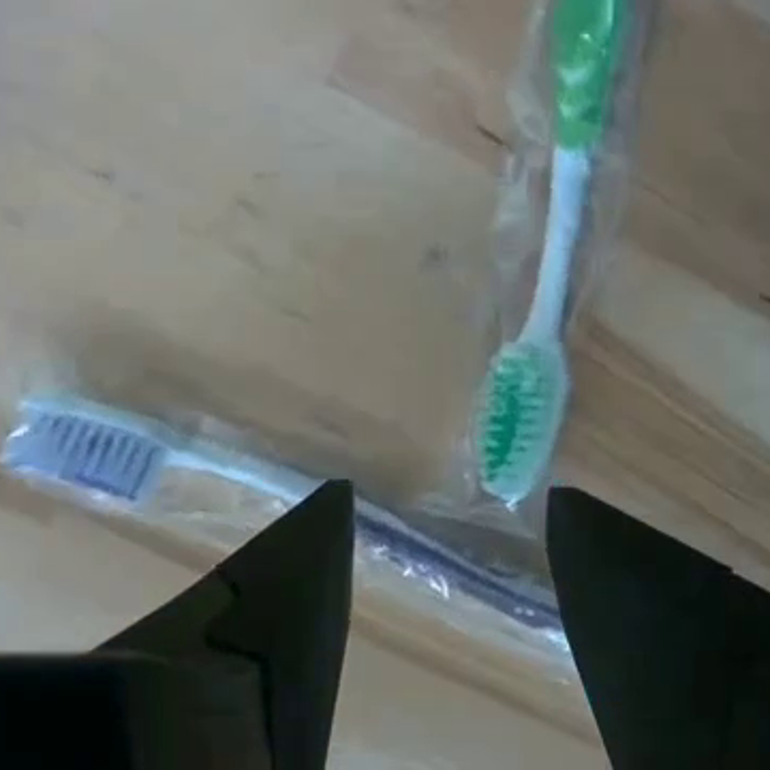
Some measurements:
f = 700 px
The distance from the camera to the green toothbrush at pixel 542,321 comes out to 133 millimetres.
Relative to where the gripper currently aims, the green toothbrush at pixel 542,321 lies 19 millimetres to the right and 22 millimetres up.
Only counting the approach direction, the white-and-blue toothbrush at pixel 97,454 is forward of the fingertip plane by 28 millimetres.
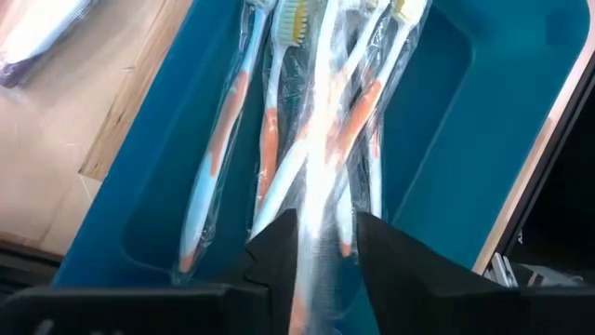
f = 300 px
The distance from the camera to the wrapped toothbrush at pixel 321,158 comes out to 171 millimetres.
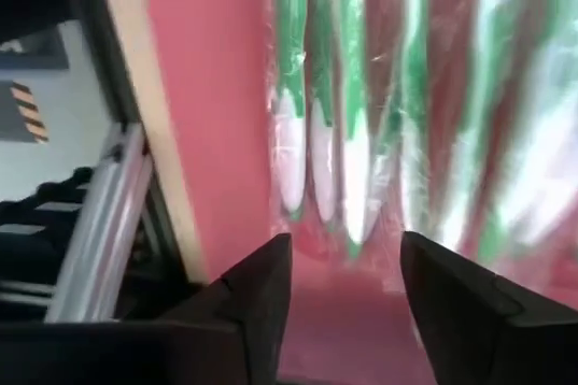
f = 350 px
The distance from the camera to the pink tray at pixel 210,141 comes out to 174 millimetres.
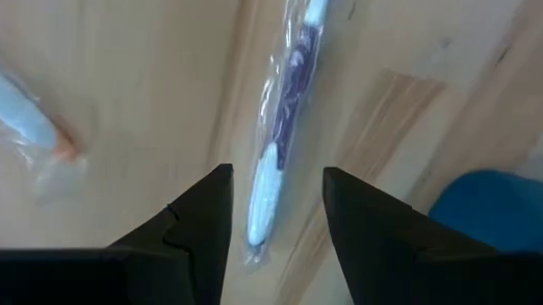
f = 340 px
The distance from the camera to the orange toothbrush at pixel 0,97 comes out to 135 millimetres.
